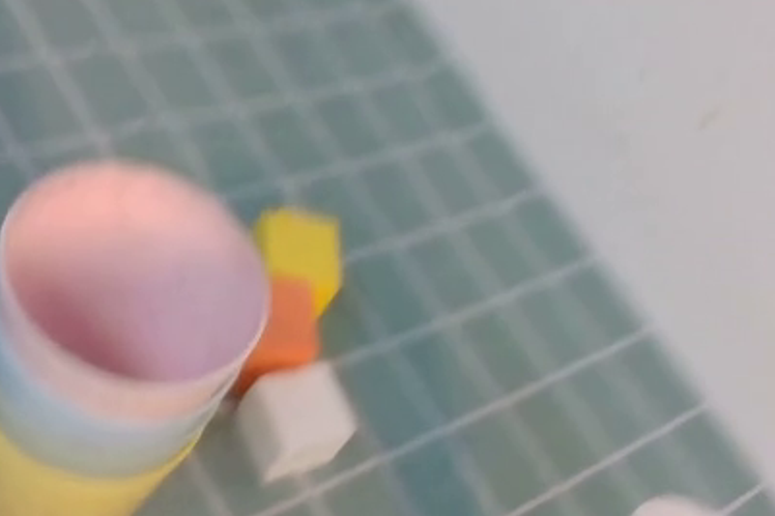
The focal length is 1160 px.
Prompt: To drag the pink cup at [130, 286] toward the middle of the image, which side of it do you hold, right or left?
Response: right

Prompt: Want the pink cup at [130, 286] farther from the image centre? Push it from which side, left or right?
Response: right

